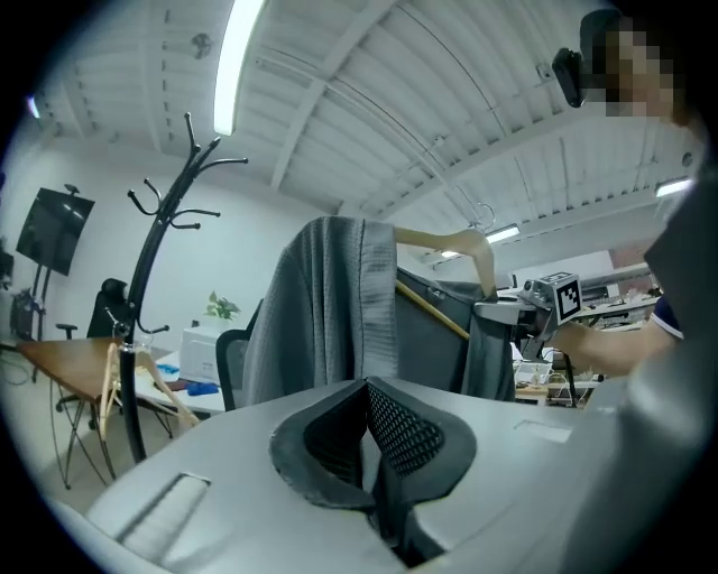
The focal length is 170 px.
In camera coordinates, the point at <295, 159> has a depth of 1.6 metres.
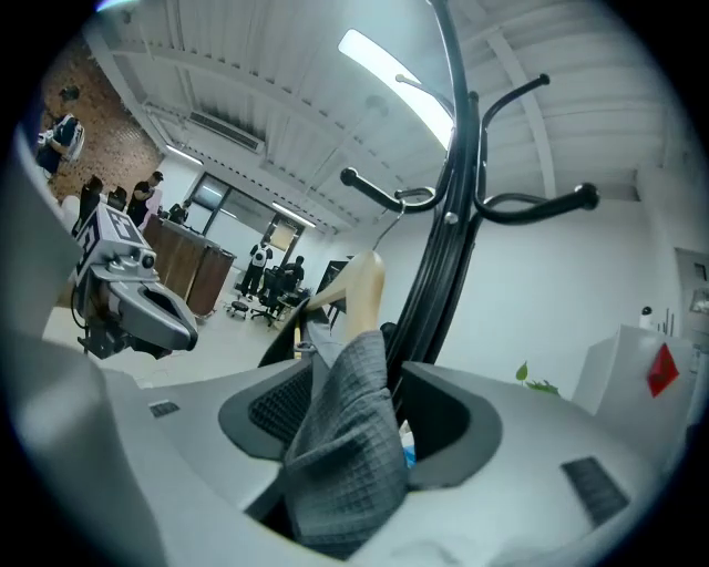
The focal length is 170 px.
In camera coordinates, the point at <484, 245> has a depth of 1.3 metres.
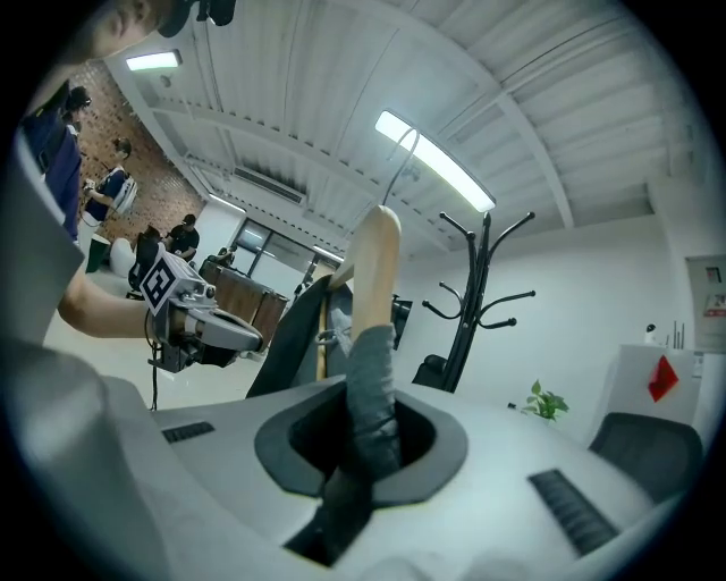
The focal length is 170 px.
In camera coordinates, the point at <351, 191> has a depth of 2.4 metres.
